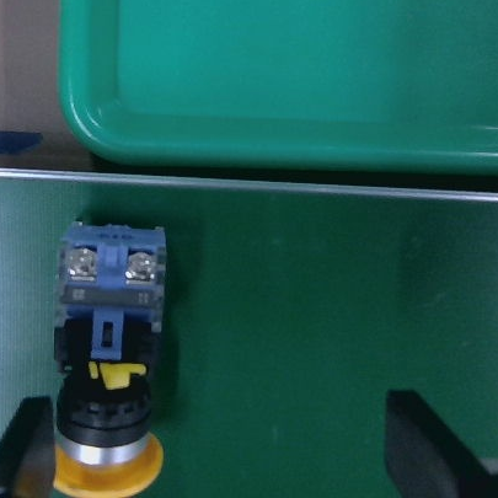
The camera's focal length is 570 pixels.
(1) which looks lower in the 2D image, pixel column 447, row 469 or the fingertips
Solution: pixel column 447, row 469
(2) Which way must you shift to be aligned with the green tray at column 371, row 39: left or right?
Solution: right
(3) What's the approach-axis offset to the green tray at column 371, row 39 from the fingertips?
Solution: 0.103 m
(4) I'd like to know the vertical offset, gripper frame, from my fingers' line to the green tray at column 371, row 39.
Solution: up: 0.118 m
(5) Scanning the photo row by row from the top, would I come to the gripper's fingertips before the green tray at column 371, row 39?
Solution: no
